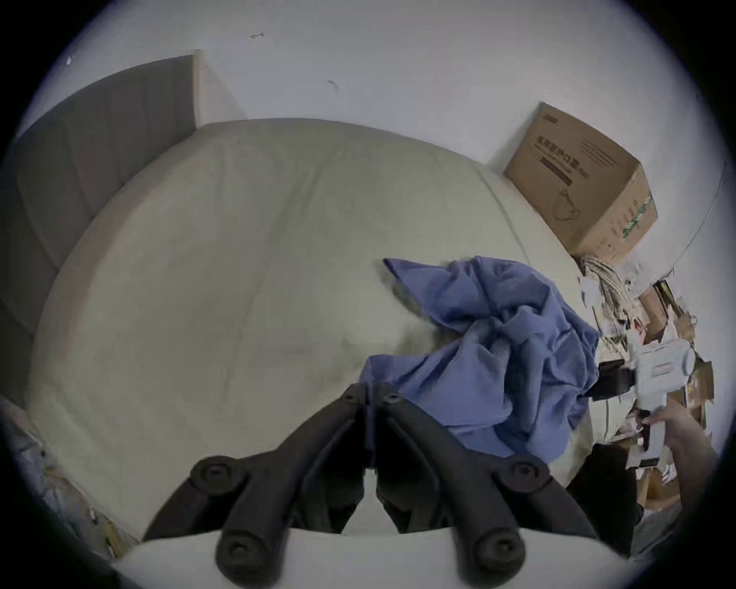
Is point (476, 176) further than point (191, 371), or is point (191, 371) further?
point (476, 176)

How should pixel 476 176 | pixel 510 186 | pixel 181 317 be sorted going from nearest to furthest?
pixel 181 317 < pixel 476 176 < pixel 510 186

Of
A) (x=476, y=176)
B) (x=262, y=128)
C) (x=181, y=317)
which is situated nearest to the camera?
(x=181, y=317)

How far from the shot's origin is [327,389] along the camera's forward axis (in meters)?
0.181

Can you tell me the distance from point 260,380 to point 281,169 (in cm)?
39.7

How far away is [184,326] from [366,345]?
0.196 m

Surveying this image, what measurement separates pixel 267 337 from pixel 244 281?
0.248 ft

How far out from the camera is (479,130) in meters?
0.734

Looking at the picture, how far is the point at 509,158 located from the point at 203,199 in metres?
1.286

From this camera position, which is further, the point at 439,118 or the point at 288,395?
the point at 439,118

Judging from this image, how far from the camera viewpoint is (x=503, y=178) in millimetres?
827

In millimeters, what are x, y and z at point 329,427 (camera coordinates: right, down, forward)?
(-14, 48, 70)

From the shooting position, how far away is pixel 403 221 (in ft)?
1.153

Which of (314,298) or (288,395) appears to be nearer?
(288,395)

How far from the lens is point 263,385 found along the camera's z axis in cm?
16.8

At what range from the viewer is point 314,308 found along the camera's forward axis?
224 millimetres

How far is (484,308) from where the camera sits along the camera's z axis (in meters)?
0.254

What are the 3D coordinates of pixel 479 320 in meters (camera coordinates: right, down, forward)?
(0.138, 0.031, 0.246)

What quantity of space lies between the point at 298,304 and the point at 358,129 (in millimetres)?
781

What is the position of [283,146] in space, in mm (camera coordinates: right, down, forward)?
(-221, -388, 453)

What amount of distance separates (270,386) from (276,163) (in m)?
0.441

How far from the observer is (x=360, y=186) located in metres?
0.390

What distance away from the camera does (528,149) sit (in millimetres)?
716
